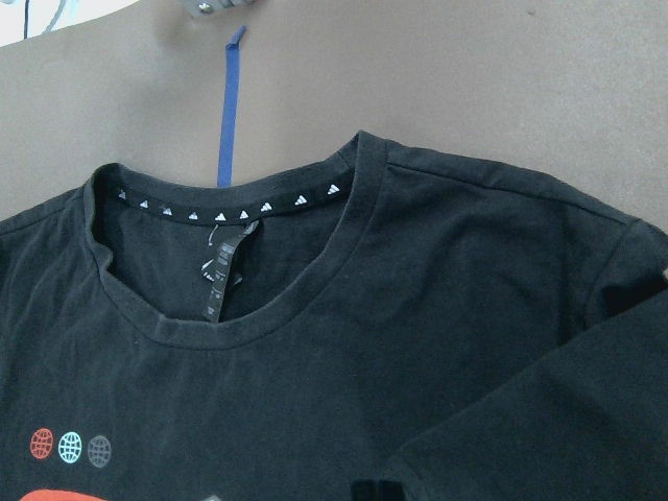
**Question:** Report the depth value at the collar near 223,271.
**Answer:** Maybe 27.2 cm.

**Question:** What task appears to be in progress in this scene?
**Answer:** The task appears to be the handling or folding of a dark T-shirt.

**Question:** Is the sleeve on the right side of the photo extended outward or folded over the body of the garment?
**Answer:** The sleeve on the right appears to be folded over the body of the garment.

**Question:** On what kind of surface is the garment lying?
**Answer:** The garment is lying on a plain, brownish-grey flat surface.

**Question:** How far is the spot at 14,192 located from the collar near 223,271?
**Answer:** The distance is about 20.7 cm.

